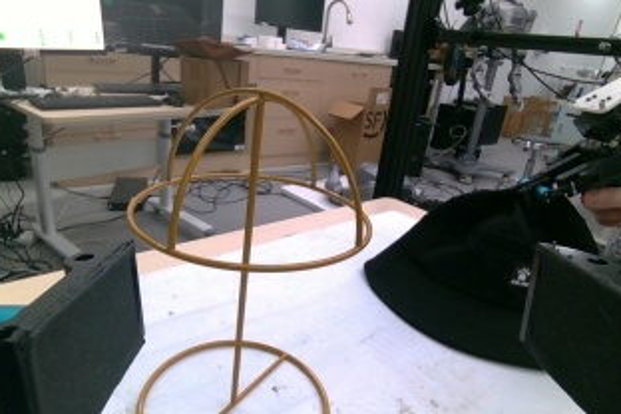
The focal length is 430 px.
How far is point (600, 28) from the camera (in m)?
4.054
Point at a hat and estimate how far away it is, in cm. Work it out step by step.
Position in the image: (448, 275)
Opposite edges: (440, 341), (513, 190)
Apparent span = √((513 − 440)² + (341 − 190)²) = 168 px
Physical span ≈ 20.1 cm
Depth = focal length × physical span ÷ apparent span = 430 × 20.1 ÷ 168 = 51.4 cm
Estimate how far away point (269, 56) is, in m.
2.820
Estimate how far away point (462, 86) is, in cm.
362.6
